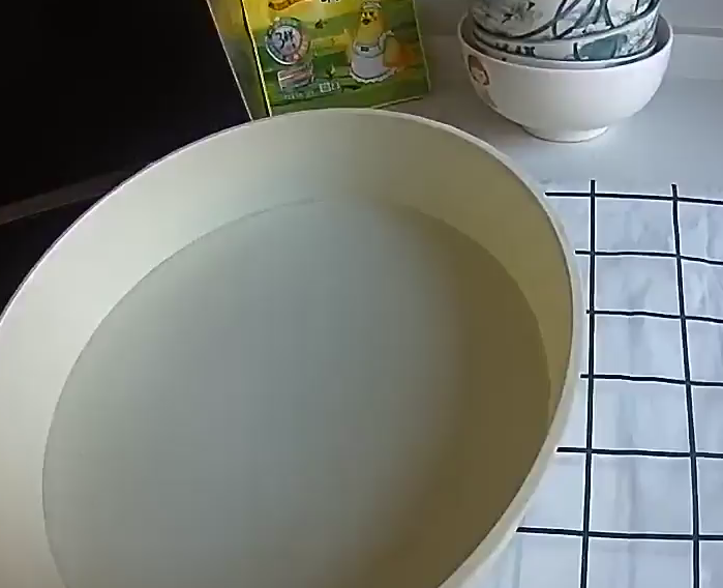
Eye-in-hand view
In camera coordinates, the spot at 93,469 has a depth of 11.5 in.
Judging by eye, the spot at 573,550 is 9.1 in from the camera.
Looking through the camera, the spot at 408,331 is about 11.7 in away.
The depth at the spot at 552,545 is 9.3 in.
When the spot at 160,198 and the spot at 300,493 are compared by distance to the camera, the closer is the spot at 300,493.
As the crow flies, the spot at 573,550 to the spot at 300,493 is 4.6 in.
The depth of the spot at 486,397 is 10.4 in.
